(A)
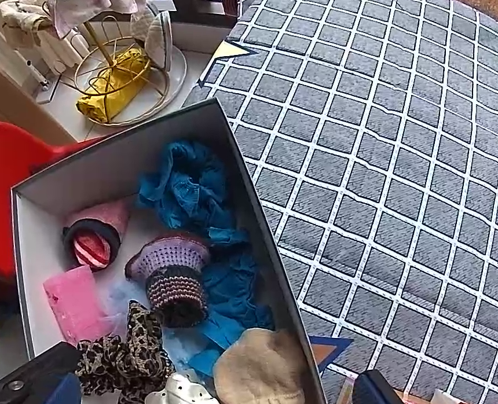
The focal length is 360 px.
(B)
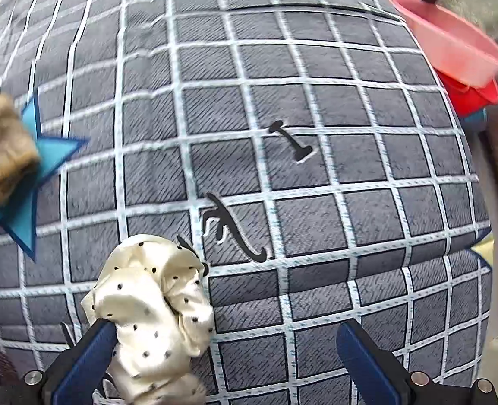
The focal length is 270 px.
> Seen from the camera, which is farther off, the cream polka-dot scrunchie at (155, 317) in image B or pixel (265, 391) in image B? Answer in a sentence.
When the cream polka-dot scrunchie at (155, 317) in image B and pixel (265, 391) in image B are compared by camera distance, the farther is pixel (265, 391) in image B.
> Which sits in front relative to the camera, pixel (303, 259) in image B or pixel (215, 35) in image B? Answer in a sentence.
Looking at pixel (303, 259) in image B and pixel (215, 35) in image B, what sits nearer the lens is pixel (303, 259) in image B.
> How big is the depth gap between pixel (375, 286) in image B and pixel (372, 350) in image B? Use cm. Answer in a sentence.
Along the viewing axis, pixel (375, 286) in image B lies beyond pixel (372, 350) in image B by 6.7 cm.
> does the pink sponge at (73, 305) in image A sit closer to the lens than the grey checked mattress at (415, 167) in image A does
yep
